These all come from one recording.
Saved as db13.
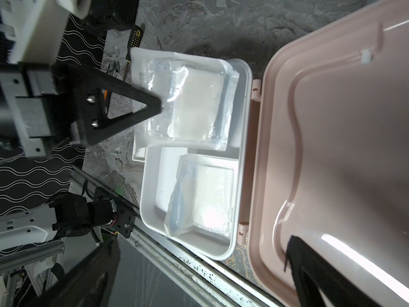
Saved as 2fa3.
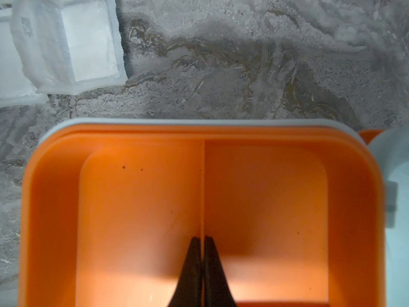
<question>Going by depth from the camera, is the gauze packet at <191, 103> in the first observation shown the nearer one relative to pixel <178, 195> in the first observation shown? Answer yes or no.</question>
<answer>yes</answer>
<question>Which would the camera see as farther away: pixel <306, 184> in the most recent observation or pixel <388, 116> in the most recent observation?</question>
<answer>pixel <388, 116> in the most recent observation</answer>
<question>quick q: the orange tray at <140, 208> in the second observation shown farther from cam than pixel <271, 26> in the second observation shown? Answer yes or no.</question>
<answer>no</answer>
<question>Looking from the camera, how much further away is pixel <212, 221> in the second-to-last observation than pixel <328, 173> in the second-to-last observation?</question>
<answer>about 7.4 cm</answer>
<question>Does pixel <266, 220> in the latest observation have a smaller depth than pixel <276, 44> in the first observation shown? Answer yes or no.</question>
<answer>yes</answer>
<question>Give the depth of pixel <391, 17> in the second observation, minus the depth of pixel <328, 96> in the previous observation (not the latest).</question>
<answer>4.1 cm</answer>
